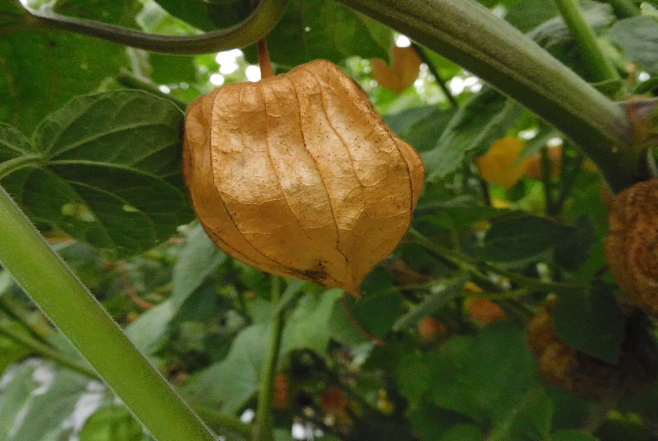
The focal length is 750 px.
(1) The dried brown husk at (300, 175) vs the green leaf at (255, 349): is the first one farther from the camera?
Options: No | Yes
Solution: No
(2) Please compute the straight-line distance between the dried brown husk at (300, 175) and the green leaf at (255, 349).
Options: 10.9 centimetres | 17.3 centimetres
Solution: 10.9 centimetres
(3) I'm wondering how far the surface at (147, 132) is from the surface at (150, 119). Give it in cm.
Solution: 0.3 centimetres
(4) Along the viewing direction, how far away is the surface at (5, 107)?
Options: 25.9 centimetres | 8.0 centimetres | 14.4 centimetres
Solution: 14.4 centimetres
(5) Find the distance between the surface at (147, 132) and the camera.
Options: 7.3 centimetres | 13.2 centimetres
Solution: 13.2 centimetres
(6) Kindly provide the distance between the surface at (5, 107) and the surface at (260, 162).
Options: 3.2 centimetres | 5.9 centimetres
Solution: 5.9 centimetres
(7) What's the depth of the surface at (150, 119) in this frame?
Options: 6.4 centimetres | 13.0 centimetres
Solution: 13.0 centimetres
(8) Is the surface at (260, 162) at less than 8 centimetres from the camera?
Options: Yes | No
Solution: No
